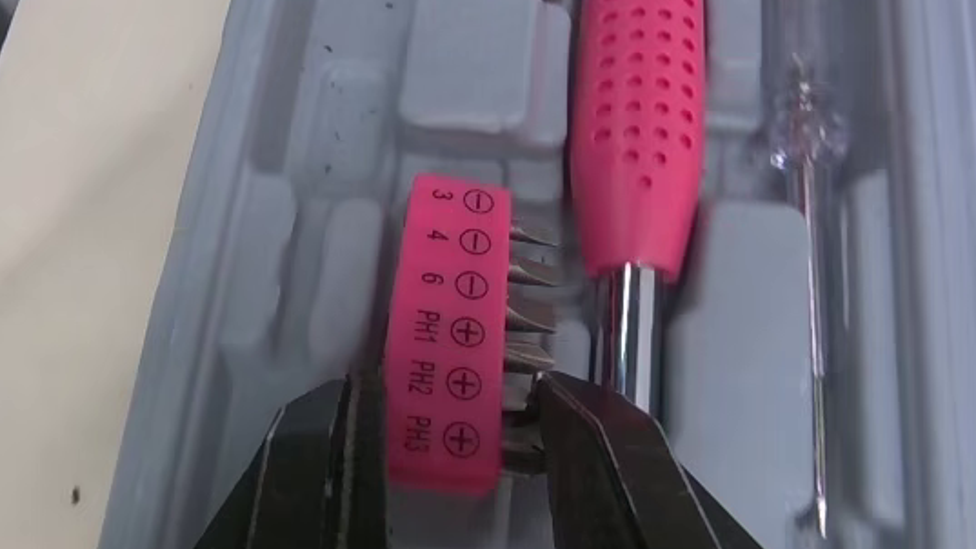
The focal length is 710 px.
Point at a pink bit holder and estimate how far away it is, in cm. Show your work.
Location: (444, 315)
Endpoints: (439, 492), (452, 179)
Span in the image = √((452 - 439)² + (492 - 179)²) = 313 px
Physical span ≈ 4.7 cm
Distance = focal length × physical span / span in the image = 710 × 4.7 / 313 = 10.7 cm
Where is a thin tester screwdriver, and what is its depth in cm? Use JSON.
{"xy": [796, 151], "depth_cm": 12.1}
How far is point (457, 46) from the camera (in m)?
0.121
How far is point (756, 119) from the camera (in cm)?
12.7
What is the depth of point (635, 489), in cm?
6.8
